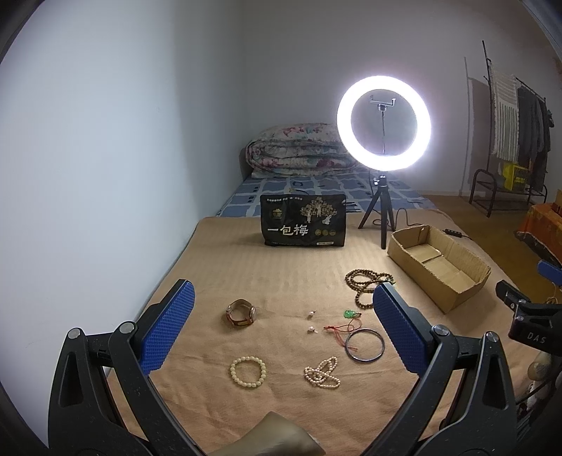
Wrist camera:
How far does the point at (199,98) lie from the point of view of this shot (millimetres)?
Depth: 710 mm.
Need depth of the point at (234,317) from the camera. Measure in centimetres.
Its depth is about 39.4 cm.
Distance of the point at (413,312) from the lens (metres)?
Maybe 0.076 m.
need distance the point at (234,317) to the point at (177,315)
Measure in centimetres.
Estimated: 34.3 cm.
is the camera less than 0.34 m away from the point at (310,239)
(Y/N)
N
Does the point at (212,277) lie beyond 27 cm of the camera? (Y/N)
Y
